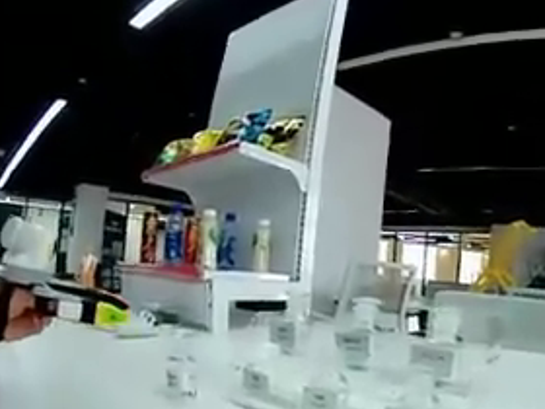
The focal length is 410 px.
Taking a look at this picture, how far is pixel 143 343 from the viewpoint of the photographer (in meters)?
0.89

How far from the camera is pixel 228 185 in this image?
1.56 meters

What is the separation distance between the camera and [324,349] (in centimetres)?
50.3

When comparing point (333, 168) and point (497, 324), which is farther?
point (333, 168)

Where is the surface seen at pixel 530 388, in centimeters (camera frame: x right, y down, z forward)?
(44.3, 31.6, 55.9)

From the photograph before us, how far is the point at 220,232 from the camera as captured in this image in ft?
5.14

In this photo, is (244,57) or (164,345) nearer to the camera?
(164,345)

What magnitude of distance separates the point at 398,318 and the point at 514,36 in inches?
84.23

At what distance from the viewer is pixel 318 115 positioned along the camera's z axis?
142.8 cm

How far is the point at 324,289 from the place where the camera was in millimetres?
3117

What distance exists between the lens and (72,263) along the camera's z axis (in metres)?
6.94

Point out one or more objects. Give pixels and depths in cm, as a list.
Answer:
- lone bottle [180,376]: 52.6 cm
- rack [345,406]: 41.1 cm

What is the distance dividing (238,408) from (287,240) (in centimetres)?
89.1

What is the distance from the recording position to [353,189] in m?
3.31

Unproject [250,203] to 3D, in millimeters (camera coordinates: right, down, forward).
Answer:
(-83, -5, 1519)

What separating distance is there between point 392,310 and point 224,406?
6.380ft

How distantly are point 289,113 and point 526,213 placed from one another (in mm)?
4529
